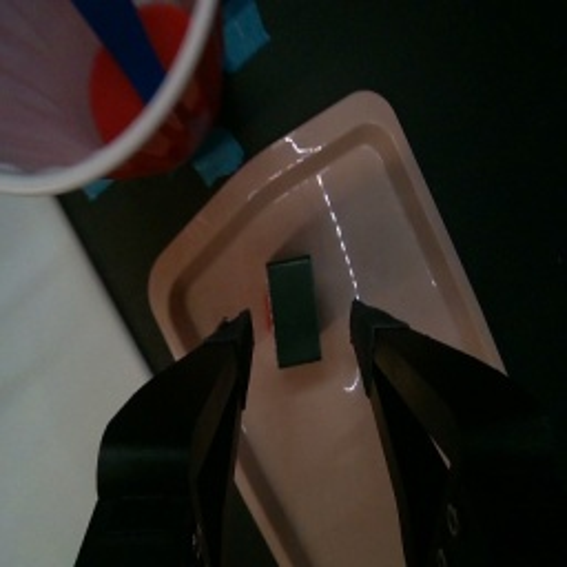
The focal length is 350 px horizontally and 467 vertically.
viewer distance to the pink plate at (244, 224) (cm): 21.2
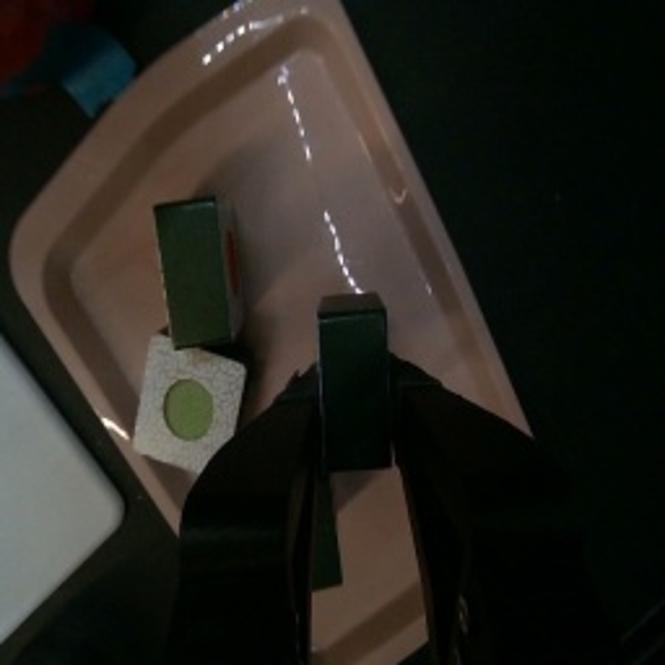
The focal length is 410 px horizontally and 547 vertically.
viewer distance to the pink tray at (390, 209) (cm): 18.1
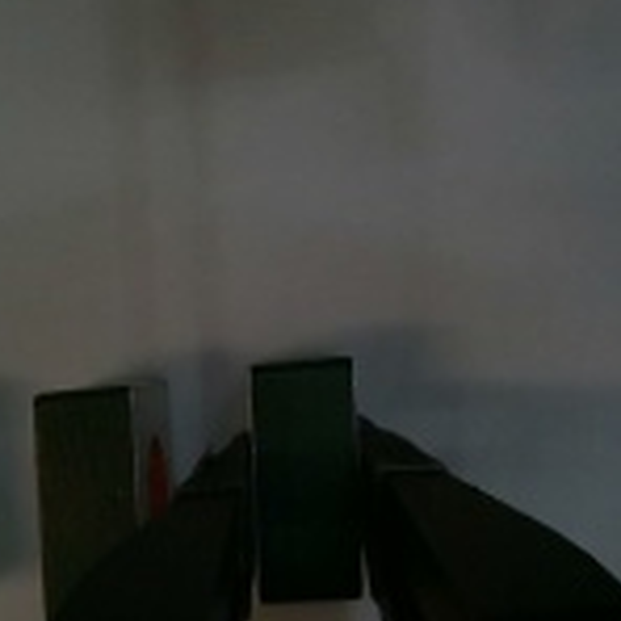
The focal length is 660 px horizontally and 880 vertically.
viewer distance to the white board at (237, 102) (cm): 17.2
